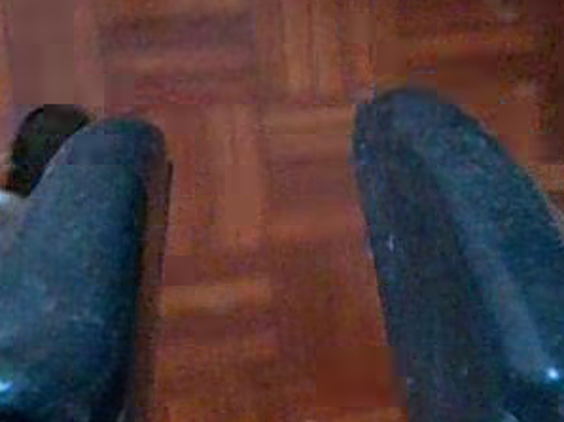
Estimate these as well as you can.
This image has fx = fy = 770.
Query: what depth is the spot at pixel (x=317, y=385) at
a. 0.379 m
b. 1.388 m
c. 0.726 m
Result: c
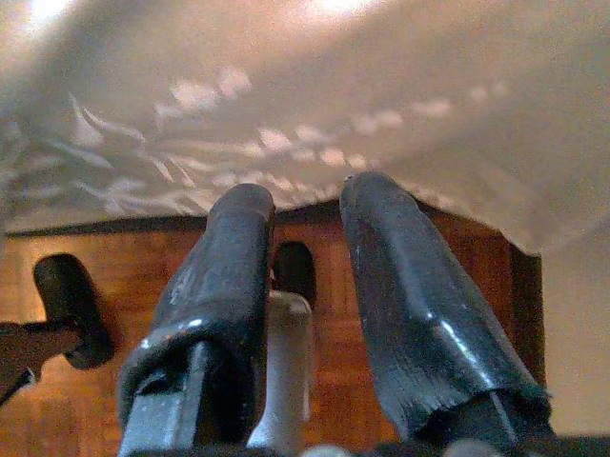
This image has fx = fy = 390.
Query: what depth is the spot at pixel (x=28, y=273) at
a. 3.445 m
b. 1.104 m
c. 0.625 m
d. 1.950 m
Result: c
